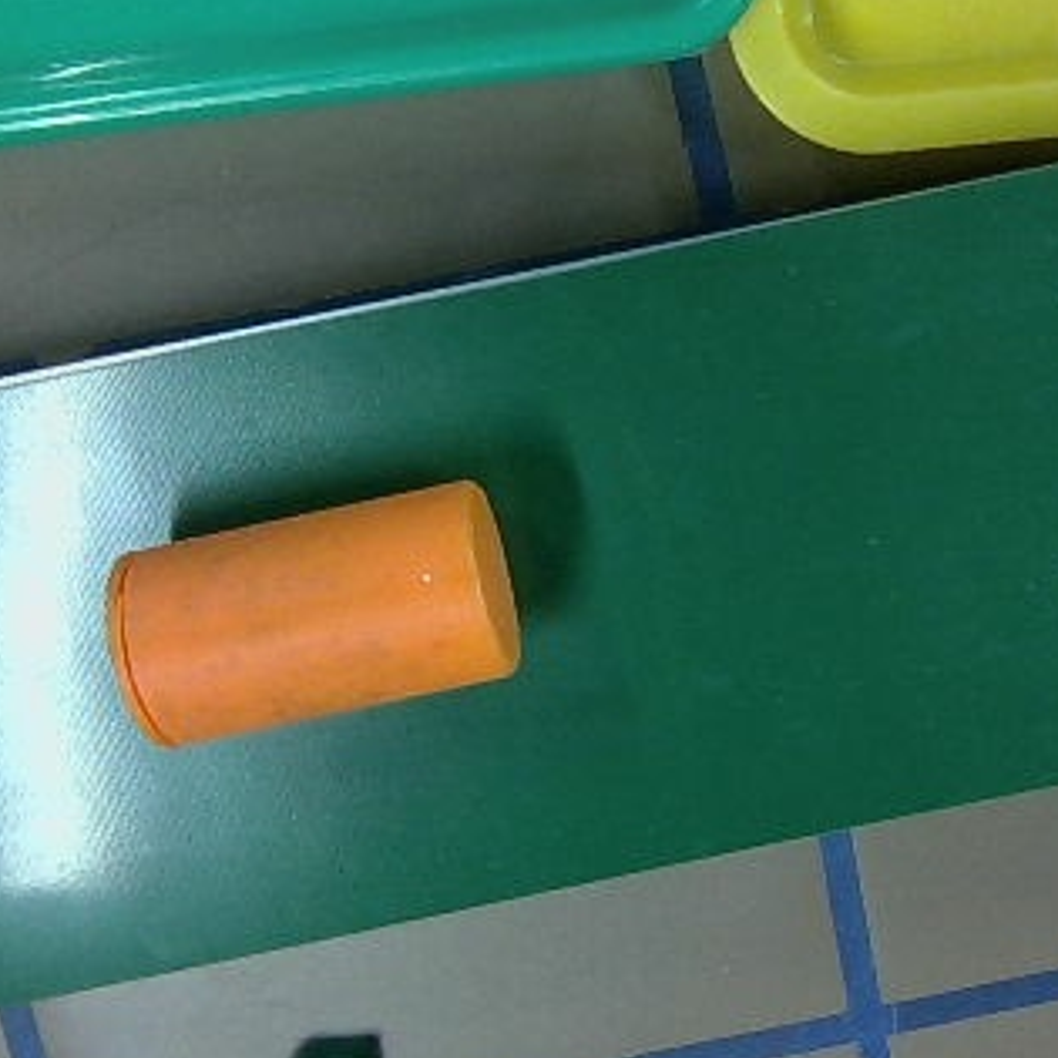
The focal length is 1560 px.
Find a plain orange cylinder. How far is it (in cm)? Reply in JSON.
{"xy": [361, 606], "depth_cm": 33.7}
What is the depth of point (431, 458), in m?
0.367
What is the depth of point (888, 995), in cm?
47.0
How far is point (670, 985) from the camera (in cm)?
46.6
